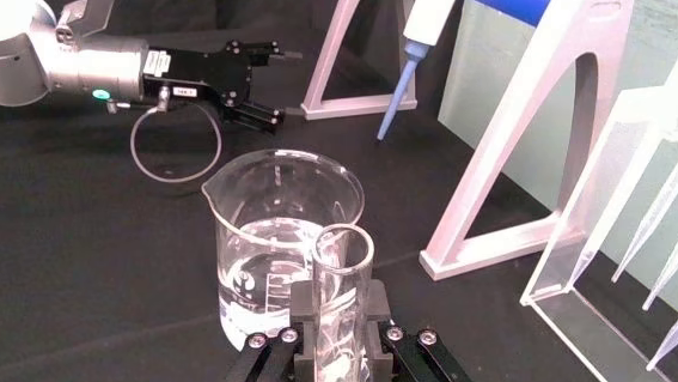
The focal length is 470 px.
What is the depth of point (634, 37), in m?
0.653
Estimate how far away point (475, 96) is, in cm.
94.5
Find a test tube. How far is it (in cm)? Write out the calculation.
Pixel: (335, 305)
Endpoints: (313, 307), (366, 307)
Apparent span = 366 - 313 = 53 px
Actual span ≈ 1.6 cm
Depth = focal length * actual span / apparent span = 470 * 1.6 / 53 = 14.2 cm
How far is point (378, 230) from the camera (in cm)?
44.5
